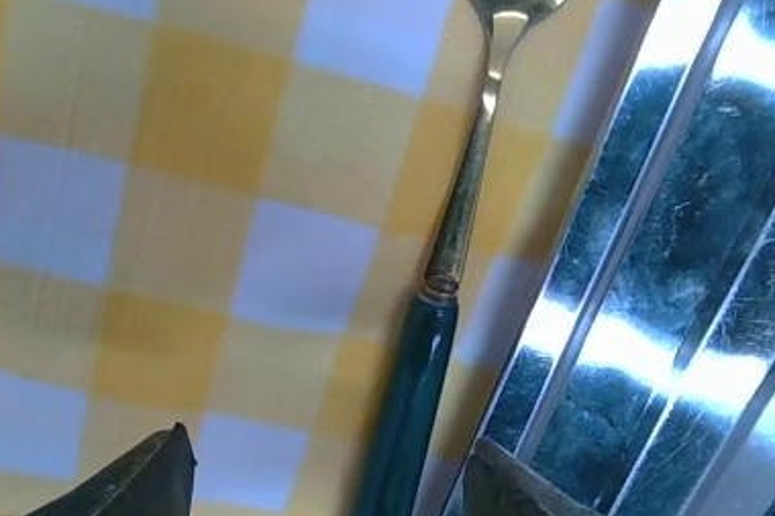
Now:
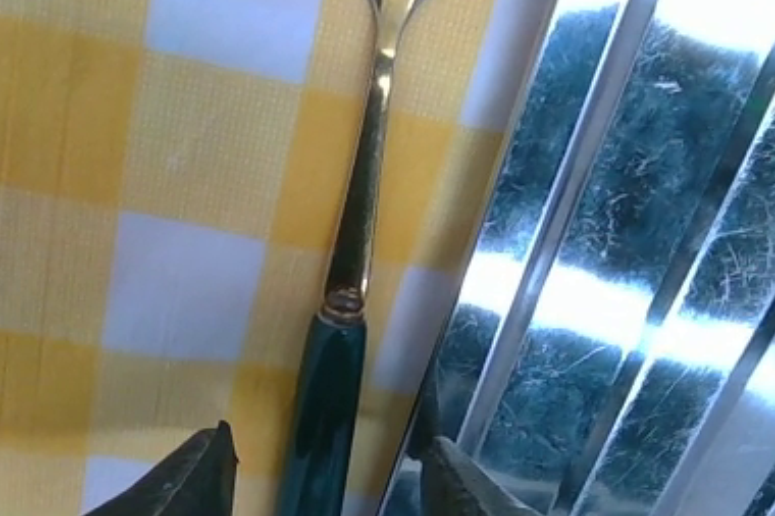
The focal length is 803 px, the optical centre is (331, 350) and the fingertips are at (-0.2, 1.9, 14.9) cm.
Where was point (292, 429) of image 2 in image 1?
[384, 396]
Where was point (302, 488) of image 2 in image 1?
[390, 450]
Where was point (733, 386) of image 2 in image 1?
[772, 378]
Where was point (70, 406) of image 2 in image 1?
[195, 367]
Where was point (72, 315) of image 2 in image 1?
[206, 286]
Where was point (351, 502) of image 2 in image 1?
[431, 466]
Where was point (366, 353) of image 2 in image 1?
[456, 330]
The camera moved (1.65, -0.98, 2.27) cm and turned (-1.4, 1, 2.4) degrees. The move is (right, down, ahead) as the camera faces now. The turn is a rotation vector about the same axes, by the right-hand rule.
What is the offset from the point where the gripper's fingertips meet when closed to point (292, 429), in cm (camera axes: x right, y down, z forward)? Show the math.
Same point in image 1: (384, 396)
Lens distortion: small
Corrected for the turn = (384, 396) rotated by (1.4, -1, -2.4) degrees = (371, 374)
Parallax in x = 371 - 292 = 79 px
Pixels from centre = 371 - 331 = 40 px
Depth = (focal length * move right - pixels from centre * move ahead) / parallax = (803 * 1.65 - 40 * 2.27) / 79 = (1324.95 - 90.8) / 79 = 1234.15 / 79 = 15.6 cm
Right of the camera = (x - centre x) * depth / focal length = (292 - 331) * 15.6 / 803 = -0.8 cm
Down from the camera = (y - centre y) * depth / focal length = (429 - 350) * 15.6 / 803 = 1.5 cm
Offset = (right, down, depth) - fingertips = (-0.8, 1.5, 15.6) - (-0.2, 1.9, 14.9) = (-0.6, -0.4, 0.7) cm
Between the fingers? maybe
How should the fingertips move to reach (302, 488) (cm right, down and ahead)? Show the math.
Same point in image 1: (390, 450)
Lens distortion: small
Corrected for the turn = (390, 450) rotated by (1.4, -1, -2.4) degrees = (379, 428)
Parallax in x = 379 - 302 = 77 px
Pixels from centre = 379 - 331 = 48 px
Depth = (focal length * move right - pixels from centre * move ahead) / parallax = (803 * 1.65 - 48 * 2.27) / 77 = (1324.95 - 108.96) / 77 = 1215.99 / 77 = 15.8 cm
Right of the camera = (x - centre x) * depth / focal length = (302 - 331) * 15.8 / 803 = -0.6 cm
Down from the camera = (y - centre y) * depth / focal length = (488 - 350) * 15.8 / 803 = 2.7 cm
Offset = (right, down, depth) - fingertips = (-0.6, 2.7, 15.8) - (-0.2, 1.9, 14.9) = (-0.4, 0.8, 0.9) cm
Between the fingers? maybe
